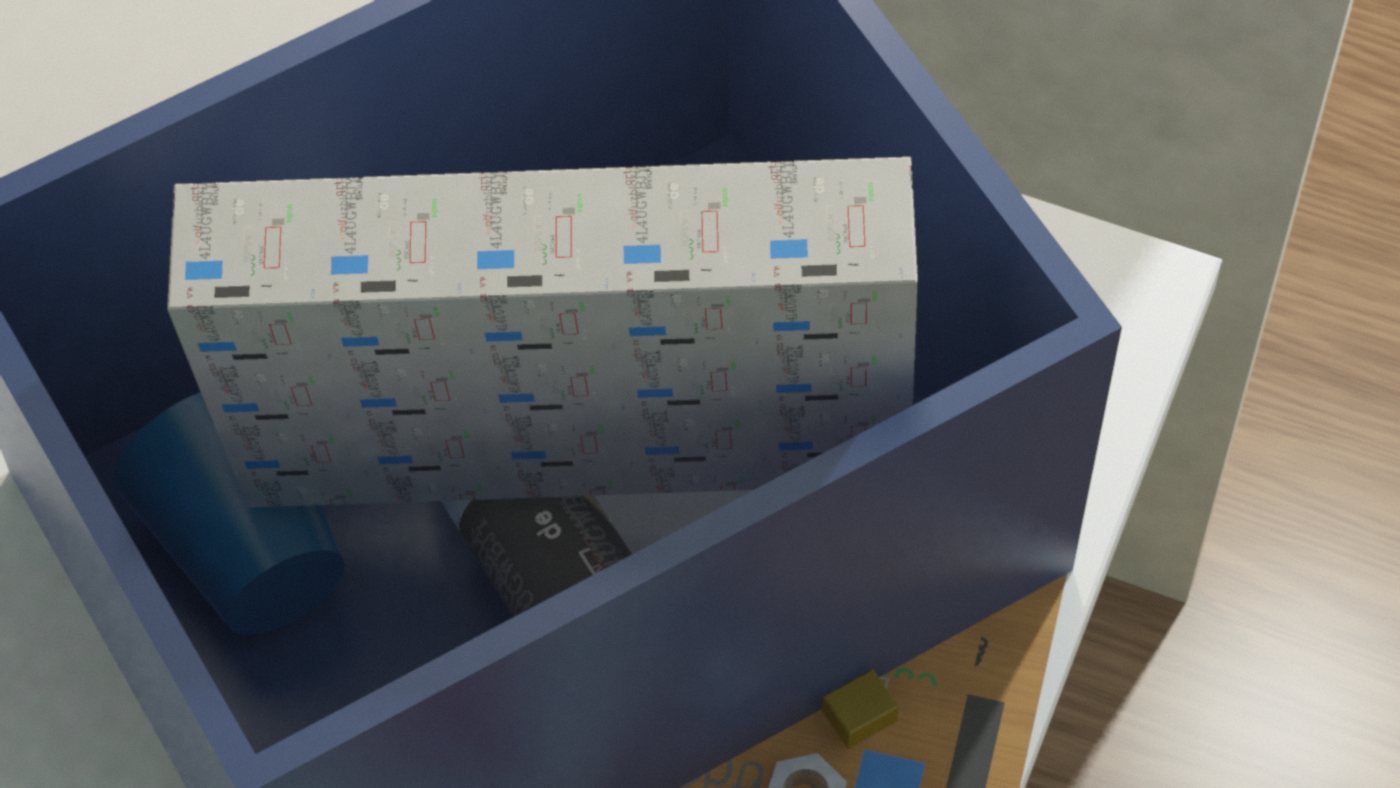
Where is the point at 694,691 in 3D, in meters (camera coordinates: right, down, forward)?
(-0.002, 0.126, 1.431)

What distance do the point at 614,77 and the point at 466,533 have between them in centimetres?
22.7

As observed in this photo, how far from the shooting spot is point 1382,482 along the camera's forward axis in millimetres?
2494

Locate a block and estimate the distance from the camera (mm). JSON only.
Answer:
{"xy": [860, 709], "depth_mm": 1510}

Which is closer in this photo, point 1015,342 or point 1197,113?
point 1015,342

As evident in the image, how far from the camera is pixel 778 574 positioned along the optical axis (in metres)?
1.382

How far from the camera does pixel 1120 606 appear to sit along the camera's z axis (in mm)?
2445

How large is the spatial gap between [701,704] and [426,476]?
155 millimetres

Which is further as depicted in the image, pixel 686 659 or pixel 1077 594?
pixel 1077 594

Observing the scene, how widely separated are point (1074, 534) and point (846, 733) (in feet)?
0.451

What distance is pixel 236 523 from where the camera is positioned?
149.1 centimetres

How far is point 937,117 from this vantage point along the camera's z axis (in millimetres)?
1423

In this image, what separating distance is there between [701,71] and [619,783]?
358mm

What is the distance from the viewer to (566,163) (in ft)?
5.311

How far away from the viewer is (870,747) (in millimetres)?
1520

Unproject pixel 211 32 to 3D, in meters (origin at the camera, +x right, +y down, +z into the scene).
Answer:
(-0.248, -0.183, 1.716)

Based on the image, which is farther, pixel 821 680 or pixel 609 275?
pixel 821 680

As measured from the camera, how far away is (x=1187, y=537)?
2.365 meters
